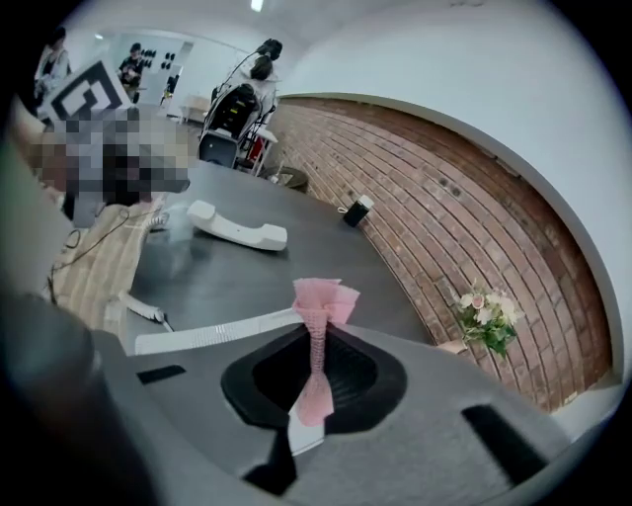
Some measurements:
Quick one: how much further out is point x=333, y=183 than point x=400, y=215?
=> Estimated 37.9 cm.
Of point x=356, y=121 and point x=251, y=313, which one is farther from the camera?
=> It would be point x=356, y=121.
From where this photo was taken, how far away is point x=309, y=164?
=> Point x=309, y=164 sits about 130.5 cm away.
Distance of point x=265, y=300 from the lens?
=> 23.8 cm.
What distance separates point x=271, y=161 from the camera?
=> Roughly 220.0 cm from the viewpoint.
